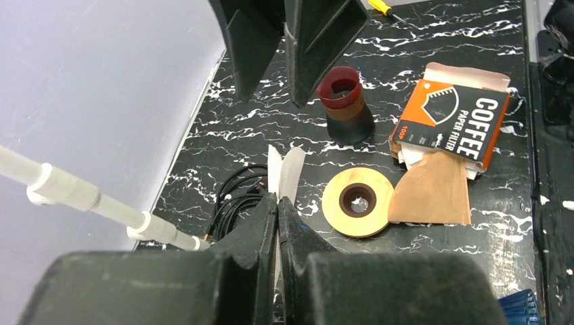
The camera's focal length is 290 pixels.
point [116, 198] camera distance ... 25.0 inches
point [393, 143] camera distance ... 19.4 inches
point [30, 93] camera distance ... 19.5 inches
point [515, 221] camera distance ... 16.1 inches
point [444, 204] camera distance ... 17.1 inches
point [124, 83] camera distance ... 25.0 inches
